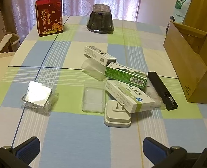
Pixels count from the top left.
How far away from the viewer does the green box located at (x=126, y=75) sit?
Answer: 41.6 centimeters.
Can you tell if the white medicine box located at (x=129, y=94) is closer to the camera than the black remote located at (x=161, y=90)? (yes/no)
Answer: Yes.
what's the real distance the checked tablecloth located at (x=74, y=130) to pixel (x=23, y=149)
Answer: 24.8 centimeters.
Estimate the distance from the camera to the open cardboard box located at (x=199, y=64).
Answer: 39.0 centimeters.
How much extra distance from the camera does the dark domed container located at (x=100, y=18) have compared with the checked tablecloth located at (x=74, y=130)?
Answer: 31.7 centimeters.
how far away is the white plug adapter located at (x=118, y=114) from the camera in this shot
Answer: 35.2 centimeters.
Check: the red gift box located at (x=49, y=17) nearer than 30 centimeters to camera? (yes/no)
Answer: No.
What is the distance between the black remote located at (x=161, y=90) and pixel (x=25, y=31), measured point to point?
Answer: 172.6 centimeters.
